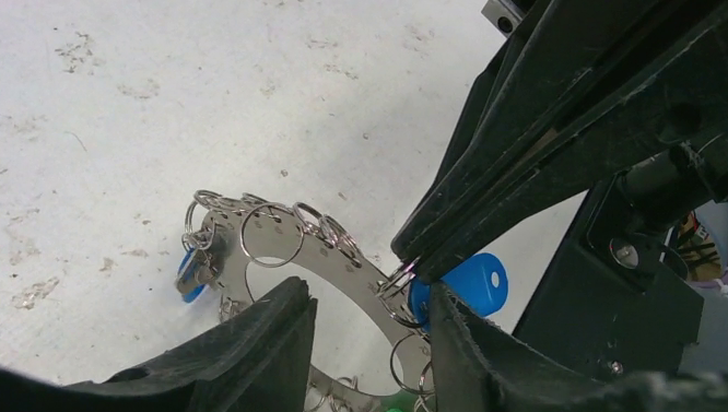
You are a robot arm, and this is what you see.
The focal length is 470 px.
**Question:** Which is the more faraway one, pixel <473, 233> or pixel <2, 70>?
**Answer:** Pixel <2, 70>

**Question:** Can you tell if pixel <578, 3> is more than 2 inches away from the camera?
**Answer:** Yes

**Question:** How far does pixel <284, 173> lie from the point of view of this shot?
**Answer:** Approx. 13.1 inches

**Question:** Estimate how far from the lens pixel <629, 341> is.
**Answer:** Approx. 13.9 inches

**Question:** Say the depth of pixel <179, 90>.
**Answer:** Approx. 13.5 inches

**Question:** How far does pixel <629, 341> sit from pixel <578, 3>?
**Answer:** Approx. 13.0 inches

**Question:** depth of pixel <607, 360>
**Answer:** Approx. 13.2 inches

